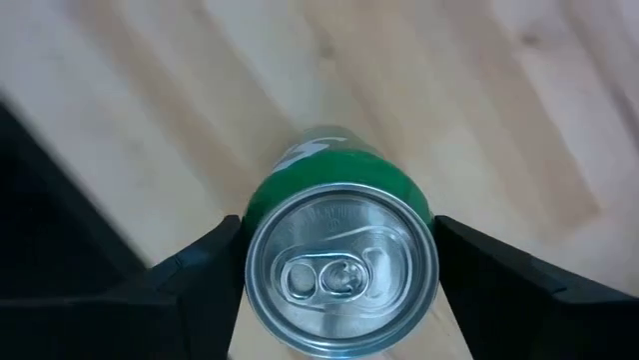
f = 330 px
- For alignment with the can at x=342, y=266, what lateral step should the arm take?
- left 0.4 centimeters
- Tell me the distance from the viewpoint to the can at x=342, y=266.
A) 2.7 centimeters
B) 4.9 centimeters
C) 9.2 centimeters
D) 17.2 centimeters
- C
